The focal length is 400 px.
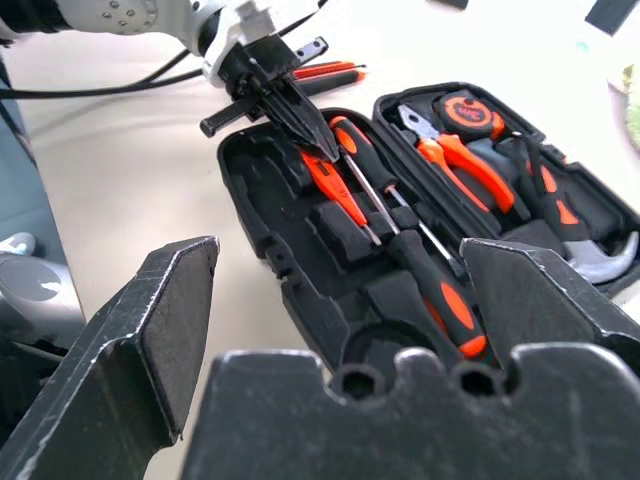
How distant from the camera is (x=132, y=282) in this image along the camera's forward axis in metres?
0.068

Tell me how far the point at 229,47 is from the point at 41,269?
307 millimetres

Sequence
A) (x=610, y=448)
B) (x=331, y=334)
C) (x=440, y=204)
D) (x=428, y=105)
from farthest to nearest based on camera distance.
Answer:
(x=428, y=105), (x=440, y=204), (x=331, y=334), (x=610, y=448)

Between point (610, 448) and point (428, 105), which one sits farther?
point (428, 105)

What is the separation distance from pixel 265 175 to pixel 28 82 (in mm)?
235

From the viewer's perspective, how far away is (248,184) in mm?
299

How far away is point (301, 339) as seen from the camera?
0.789 ft

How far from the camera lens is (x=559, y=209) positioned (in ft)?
1.014

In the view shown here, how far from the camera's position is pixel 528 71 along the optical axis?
1.555ft

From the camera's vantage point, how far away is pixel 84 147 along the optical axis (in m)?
0.314

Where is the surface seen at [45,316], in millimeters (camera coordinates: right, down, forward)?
(-264, 78, 384)

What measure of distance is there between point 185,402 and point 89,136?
1.046ft

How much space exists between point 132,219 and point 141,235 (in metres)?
0.017

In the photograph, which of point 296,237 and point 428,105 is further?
point 428,105

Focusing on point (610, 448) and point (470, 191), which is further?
point (470, 191)

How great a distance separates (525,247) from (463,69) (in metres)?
0.438

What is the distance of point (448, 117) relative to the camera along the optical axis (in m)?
0.367

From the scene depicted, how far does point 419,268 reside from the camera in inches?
10.36

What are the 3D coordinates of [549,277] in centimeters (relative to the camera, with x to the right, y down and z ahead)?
(4.0, 0.7, 6.7)

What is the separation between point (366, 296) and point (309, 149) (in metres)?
0.122

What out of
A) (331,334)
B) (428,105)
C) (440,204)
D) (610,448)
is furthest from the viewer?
(428,105)

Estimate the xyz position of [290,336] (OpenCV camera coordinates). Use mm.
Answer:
(-15, 60, 240)

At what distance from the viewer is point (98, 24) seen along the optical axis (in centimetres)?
28.8
